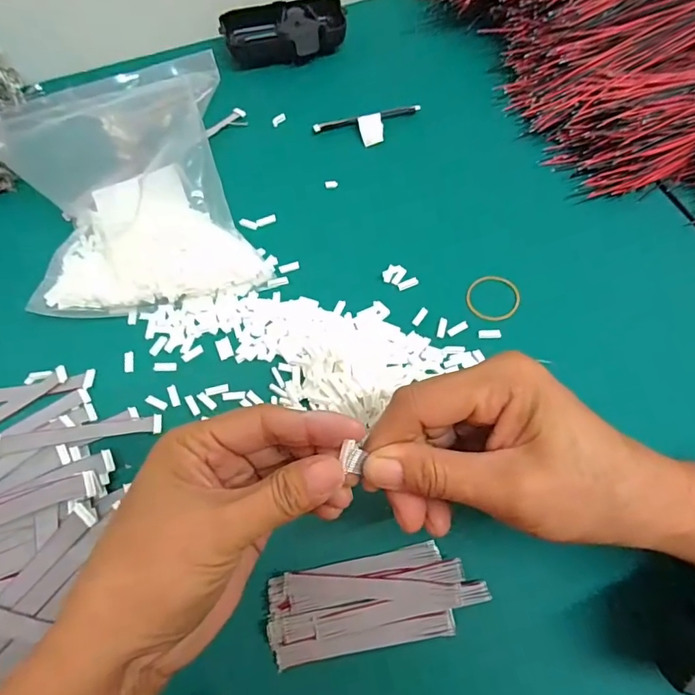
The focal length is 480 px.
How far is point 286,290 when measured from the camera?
1.074ft

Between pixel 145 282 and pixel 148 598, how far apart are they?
206 mm

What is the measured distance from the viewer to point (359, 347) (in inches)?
11.83

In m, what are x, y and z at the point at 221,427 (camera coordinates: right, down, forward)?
(-0.054, 0.034, 0.203)

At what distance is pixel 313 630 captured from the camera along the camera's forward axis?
0.231m

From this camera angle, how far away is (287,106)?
41.0 centimetres

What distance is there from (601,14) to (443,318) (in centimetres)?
28.0

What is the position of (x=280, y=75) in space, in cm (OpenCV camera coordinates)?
(-5.9, -24.0, 42.0)

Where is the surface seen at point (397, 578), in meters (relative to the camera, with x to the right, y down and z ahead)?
(0.025, 0.116, 0.239)

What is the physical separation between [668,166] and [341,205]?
0.797 feet

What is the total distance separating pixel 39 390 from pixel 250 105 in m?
0.284

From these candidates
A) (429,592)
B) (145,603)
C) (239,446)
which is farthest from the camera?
(429,592)

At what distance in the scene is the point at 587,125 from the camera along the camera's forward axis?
0.359 metres

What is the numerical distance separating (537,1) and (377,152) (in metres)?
0.183

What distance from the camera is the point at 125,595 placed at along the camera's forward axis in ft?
0.534

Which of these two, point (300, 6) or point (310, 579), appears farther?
point (300, 6)

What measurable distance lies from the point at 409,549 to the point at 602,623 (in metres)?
0.102

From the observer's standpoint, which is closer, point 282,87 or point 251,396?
point 251,396

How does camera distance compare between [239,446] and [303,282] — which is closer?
[239,446]

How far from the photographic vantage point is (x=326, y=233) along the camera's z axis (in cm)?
35.4

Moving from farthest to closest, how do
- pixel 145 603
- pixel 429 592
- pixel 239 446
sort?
1. pixel 429 592
2. pixel 239 446
3. pixel 145 603

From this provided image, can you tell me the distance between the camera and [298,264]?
33.8cm

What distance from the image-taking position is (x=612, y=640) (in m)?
0.237
